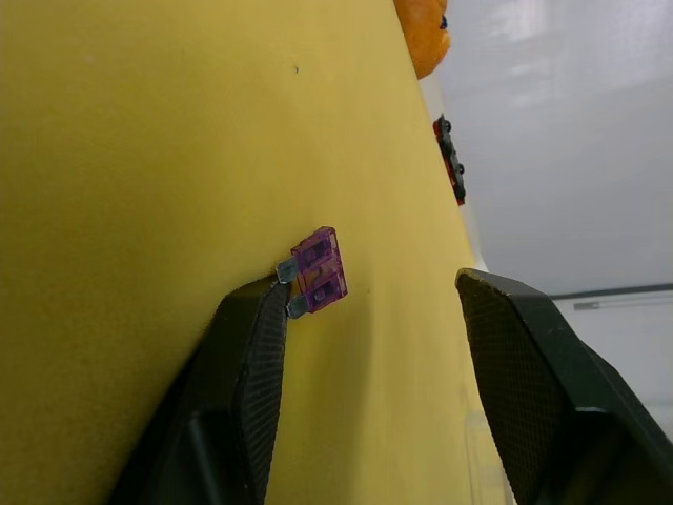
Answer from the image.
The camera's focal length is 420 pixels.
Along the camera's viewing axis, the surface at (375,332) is 5.2 inches out.
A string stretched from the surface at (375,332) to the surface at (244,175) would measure 2.7 inches.
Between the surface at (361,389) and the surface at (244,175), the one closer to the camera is the surface at (244,175).
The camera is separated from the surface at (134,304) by 2.4 inches.
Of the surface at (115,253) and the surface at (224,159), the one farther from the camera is the surface at (224,159).
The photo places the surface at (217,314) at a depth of 2.8 inches.
